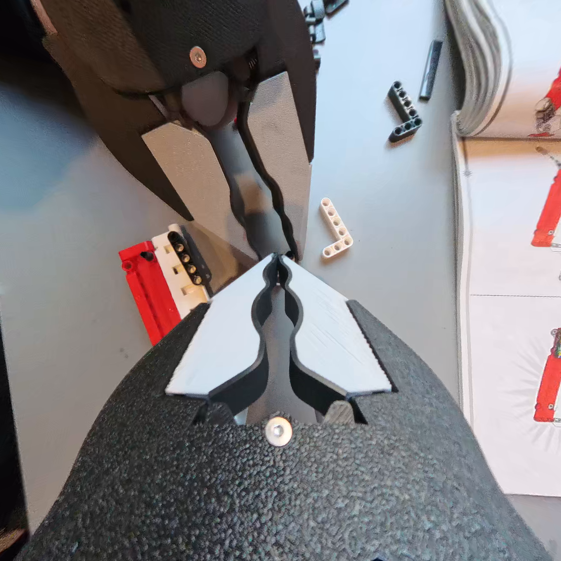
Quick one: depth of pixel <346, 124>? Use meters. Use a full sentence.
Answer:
Looking through the camera, pixel <346, 124> is about 0.181m away.
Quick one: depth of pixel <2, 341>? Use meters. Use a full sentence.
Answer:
Looking through the camera, pixel <2, 341> is about 0.177m away.
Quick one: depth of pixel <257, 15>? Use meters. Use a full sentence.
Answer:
Looking through the camera, pixel <257, 15> is about 0.086m away.
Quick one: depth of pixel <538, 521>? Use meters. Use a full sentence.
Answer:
Looking through the camera, pixel <538, 521> is about 0.160m away.
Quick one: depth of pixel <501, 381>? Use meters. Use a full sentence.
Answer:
Looking through the camera, pixel <501, 381> is about 0.166m away.
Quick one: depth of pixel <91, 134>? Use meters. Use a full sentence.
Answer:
Looking through the camera, pixel <91, 134> is about 0.180m away.
